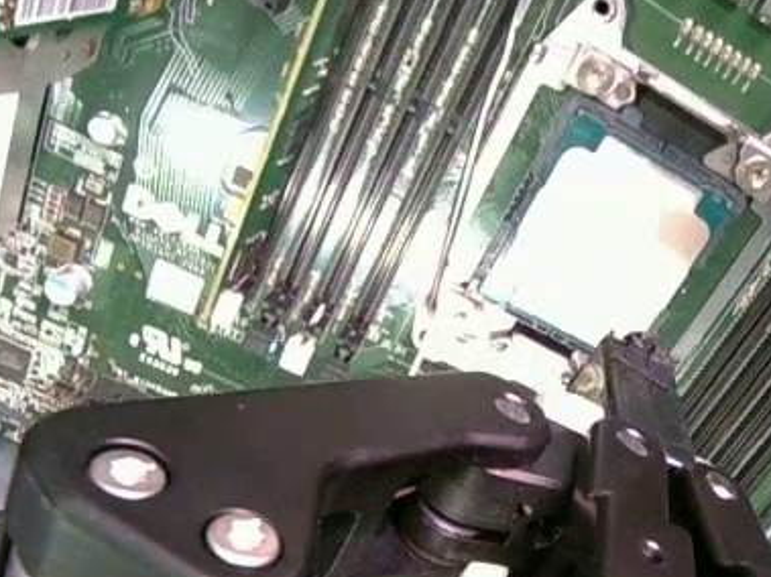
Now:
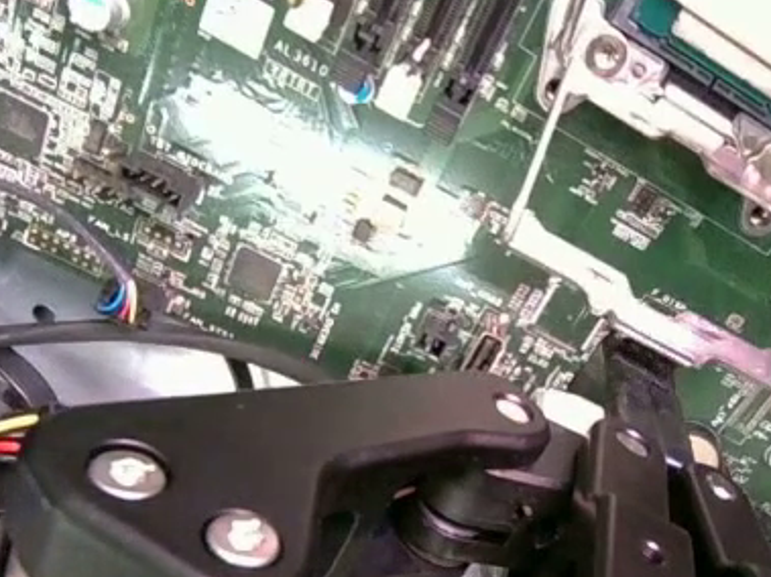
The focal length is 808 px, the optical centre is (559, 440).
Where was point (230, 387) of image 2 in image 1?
hidden
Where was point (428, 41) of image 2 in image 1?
[323, 307]
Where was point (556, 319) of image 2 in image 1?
hidden
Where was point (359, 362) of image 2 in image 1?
hidden
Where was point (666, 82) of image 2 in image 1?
[512, 333]
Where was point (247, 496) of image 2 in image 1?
on the gripper
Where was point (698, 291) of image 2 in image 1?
hidden
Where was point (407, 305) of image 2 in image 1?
hidden
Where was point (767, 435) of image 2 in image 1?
out of view
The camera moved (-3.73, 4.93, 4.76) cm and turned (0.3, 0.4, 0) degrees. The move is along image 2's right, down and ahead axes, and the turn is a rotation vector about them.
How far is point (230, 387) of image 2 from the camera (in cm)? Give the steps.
Same point in image 1: hidden, so can't triangulate
Depth ≈ 22.9 cm
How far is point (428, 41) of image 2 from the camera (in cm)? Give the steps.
Same point in image 1: (323, 307)
Lens distortion: small
Corrected for the turn = (323, 307) rotated by (-0.3, -0.4, 0) degrees = (317, 311)
Parallax in y = 311 - 41 = 270 px
Pixels from centre = 311 - 440 = -129 px
Depth = (focal length * move down - pixels from centre * move ahead) / parallax = (808 * 4.93 - (-129) * 4.76) / 270 = (3983.44 - (-614.04)) / 270 = 4597.48 / 270 = 17.0 cm
